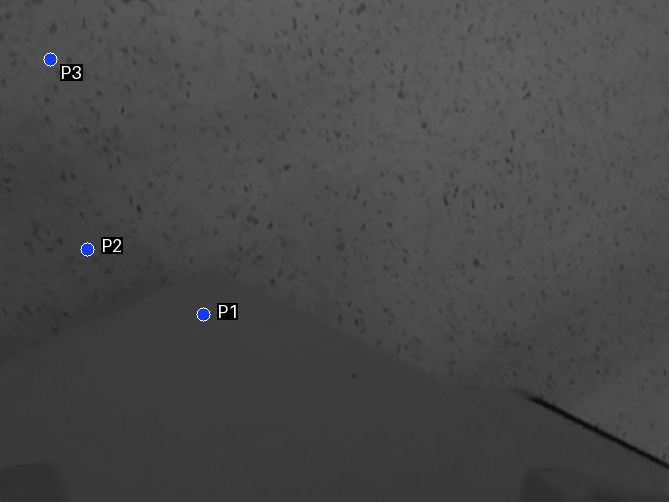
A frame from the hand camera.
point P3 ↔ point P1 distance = 4.4 in
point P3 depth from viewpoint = 9.5 in
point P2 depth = 9.2 in
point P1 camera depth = 8.3 in
